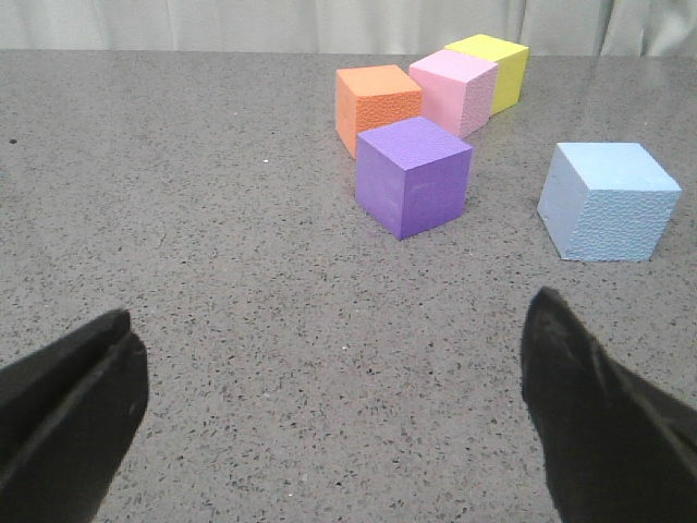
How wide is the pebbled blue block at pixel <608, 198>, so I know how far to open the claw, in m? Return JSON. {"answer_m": 0.090}
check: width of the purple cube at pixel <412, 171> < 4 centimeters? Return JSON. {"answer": false}
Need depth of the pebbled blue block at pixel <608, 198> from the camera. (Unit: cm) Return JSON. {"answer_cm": 33.8}
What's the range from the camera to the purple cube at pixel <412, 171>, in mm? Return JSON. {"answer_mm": 352}
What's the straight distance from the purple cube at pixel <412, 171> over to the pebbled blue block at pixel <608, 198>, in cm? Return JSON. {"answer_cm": 12.4}
